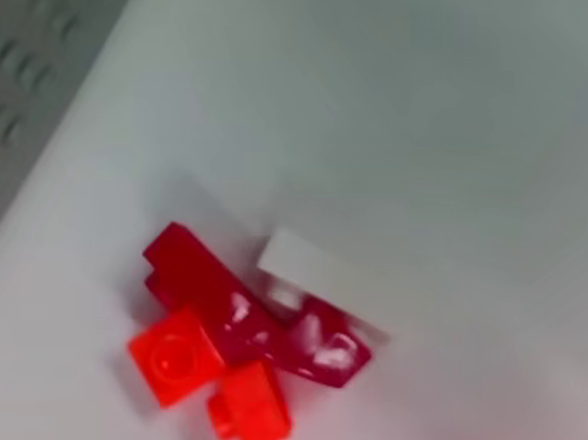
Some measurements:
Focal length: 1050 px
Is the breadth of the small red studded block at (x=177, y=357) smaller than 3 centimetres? Yes
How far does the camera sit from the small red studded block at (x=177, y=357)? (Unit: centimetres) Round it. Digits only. 21
